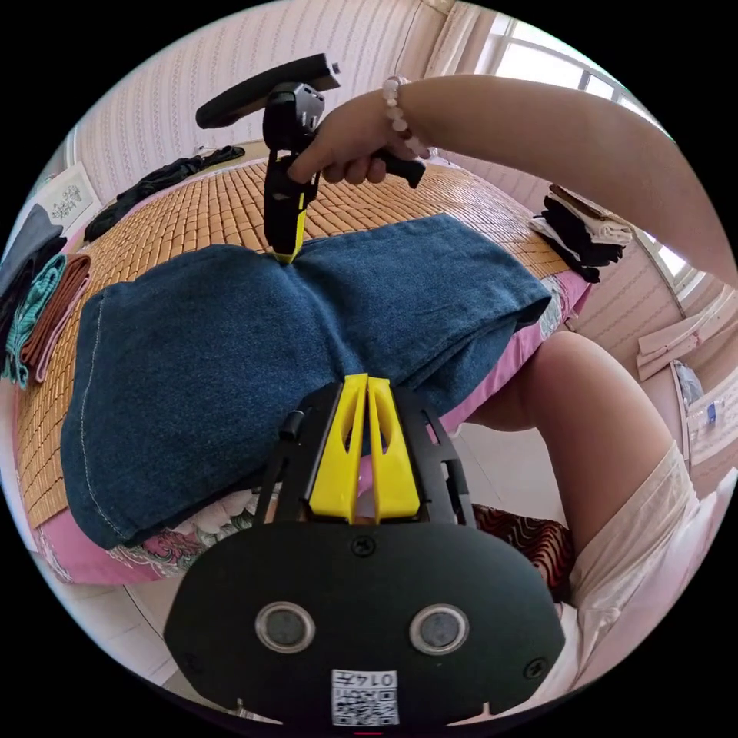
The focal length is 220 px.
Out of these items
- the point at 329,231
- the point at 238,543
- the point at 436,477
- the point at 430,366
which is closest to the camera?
the point at 238,543

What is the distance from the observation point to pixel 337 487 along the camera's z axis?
66mm

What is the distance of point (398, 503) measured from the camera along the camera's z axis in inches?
2.44

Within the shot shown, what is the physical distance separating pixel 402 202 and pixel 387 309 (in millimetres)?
419

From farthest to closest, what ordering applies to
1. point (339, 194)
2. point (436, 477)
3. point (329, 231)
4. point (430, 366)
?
point (339, 194) → point (329, 231) → point (430, 366) → point (436, 477)

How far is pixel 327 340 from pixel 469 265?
0.213 m

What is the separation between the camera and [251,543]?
0.140ft

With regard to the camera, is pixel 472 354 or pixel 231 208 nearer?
pixel 472 354

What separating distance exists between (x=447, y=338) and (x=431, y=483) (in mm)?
144

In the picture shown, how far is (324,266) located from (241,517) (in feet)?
0.864

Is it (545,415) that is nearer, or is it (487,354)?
(487,354)

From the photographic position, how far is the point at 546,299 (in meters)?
0.237

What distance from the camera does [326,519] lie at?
0.059 metres

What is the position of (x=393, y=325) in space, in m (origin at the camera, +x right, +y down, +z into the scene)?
(0.020, -0.045, 0.188)

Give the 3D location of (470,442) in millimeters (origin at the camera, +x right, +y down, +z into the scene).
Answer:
(396, 263, 782)

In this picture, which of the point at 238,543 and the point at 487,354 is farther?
the point at 487,354

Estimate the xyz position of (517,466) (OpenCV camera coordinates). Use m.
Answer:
(0.650, 0.399, 0.781)

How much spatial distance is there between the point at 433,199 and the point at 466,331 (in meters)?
0.535

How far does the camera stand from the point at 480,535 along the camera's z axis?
46 mm

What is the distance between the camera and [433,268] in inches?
9.20

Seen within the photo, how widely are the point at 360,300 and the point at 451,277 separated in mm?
118

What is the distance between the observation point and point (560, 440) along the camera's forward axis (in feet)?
0.898

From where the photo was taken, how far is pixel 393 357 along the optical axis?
0.176 meters
